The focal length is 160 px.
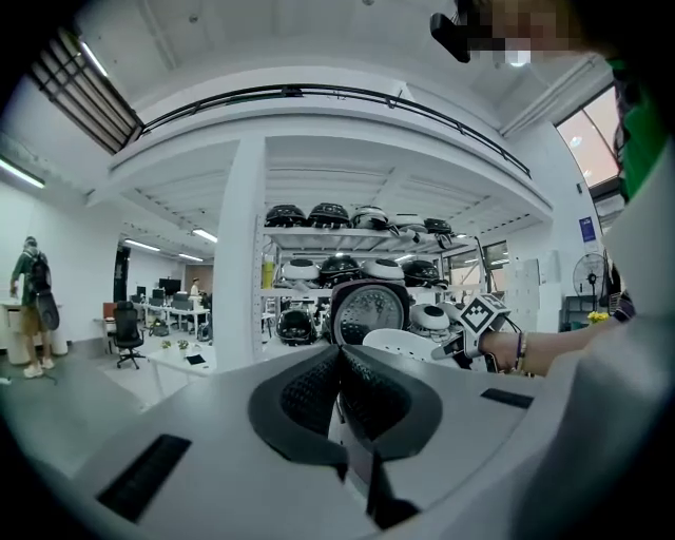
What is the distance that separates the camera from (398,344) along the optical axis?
1.259 ft

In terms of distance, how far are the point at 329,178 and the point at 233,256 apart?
169.1cm

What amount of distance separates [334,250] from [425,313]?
1073mm

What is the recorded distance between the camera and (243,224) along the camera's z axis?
910 millimetres

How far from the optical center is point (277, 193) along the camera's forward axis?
7.465 ft

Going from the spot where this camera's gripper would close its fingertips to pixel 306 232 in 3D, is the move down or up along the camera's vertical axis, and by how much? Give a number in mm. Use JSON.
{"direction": "up", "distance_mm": 307}

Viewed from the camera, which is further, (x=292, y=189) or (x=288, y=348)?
(x=292, y=189)

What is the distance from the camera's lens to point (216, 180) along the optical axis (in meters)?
1.759

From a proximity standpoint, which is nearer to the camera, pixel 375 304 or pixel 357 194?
pixel 375 304

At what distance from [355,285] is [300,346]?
2.944 ft

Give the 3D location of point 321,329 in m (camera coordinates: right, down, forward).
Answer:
(-0.128, 0.528, 1.348)

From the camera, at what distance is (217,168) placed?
4.732 ft

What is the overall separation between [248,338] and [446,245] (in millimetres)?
1607

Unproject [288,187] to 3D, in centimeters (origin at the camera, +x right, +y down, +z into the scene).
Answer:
(-69.2, -120.9, 214.0)

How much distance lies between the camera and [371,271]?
3.833ft

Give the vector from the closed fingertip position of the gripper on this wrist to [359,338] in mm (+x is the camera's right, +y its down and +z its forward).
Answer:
(64, 157, 355)

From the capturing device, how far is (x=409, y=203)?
2574 mm

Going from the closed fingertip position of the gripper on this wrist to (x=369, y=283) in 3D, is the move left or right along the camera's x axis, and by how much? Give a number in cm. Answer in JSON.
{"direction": "right", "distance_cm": 9.2}

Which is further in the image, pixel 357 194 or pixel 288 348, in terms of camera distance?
pixel 357 194

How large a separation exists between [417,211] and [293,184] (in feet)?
7.735

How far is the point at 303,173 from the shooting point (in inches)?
73.47

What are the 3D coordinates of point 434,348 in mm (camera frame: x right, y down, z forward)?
(248, 200, 342)

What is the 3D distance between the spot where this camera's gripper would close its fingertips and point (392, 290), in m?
0.405

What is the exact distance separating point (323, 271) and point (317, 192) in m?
1.689

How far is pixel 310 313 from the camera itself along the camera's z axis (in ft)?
4.509

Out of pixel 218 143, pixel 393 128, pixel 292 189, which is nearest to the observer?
pixel 218 143

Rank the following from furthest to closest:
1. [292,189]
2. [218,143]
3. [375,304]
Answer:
[292,189] → [218,143] → [375,304]
